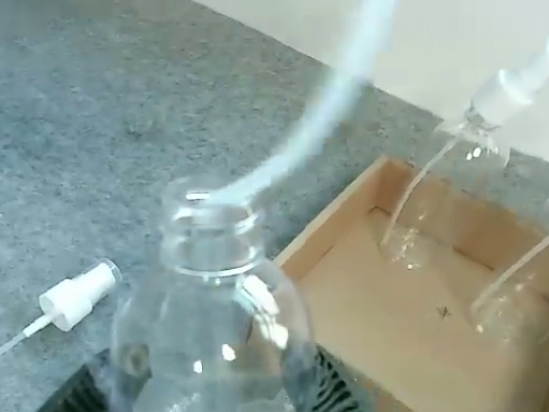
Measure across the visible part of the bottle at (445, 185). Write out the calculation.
True span ≈ 13.3 cm
Opposite edges: (395, 261), (531, 58)
Apparent span = sqrt((531 - 395)^2 + (261 - 58)^2) = 244 px
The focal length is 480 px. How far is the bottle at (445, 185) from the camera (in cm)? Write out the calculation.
Distance = focal length * true span / apparent span = 480 * 13.3 / 244 = 26.2 cm
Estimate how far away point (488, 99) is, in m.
0.228
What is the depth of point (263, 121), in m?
0.403
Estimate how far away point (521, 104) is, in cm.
22.2
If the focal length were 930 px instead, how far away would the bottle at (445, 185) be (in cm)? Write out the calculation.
Distance = focal length * true span / apparent span = 930 * 13.3 / 244 = 50.7 cm
